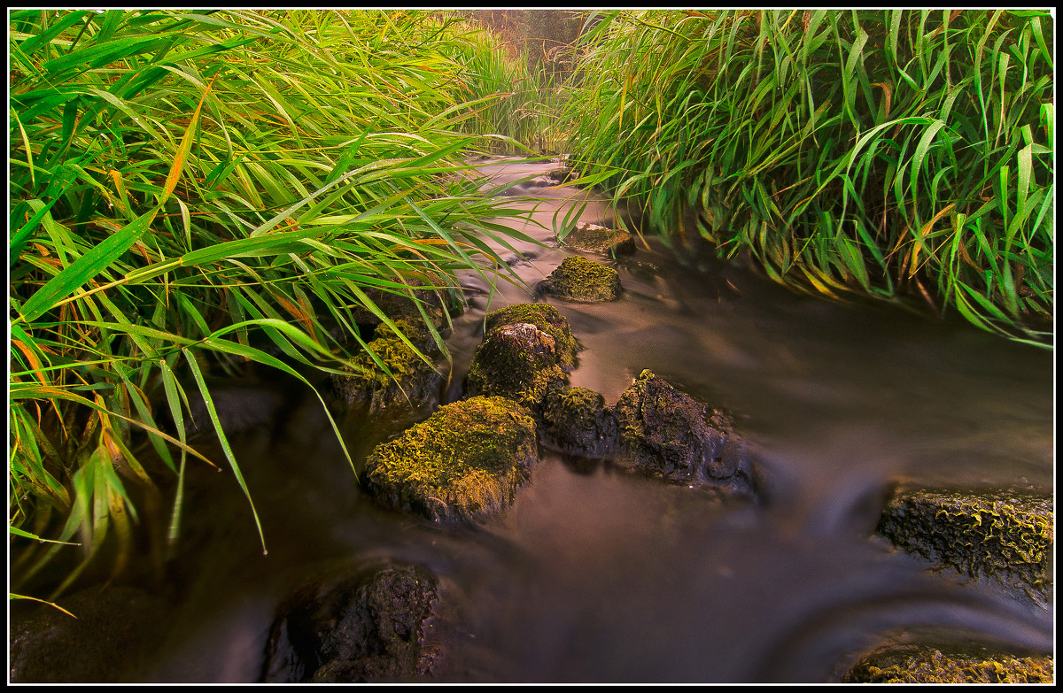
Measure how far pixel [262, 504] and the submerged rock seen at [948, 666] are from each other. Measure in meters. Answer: 0.928 m.
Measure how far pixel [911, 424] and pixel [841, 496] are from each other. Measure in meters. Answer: 0.230 m.
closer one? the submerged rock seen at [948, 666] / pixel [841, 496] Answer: The submerged rock seen at [948, 666].
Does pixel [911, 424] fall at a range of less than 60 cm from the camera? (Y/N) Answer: N.
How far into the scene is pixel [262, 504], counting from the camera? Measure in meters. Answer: 0.980 m.
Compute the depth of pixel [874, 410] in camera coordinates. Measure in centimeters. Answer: 116.6 cm.
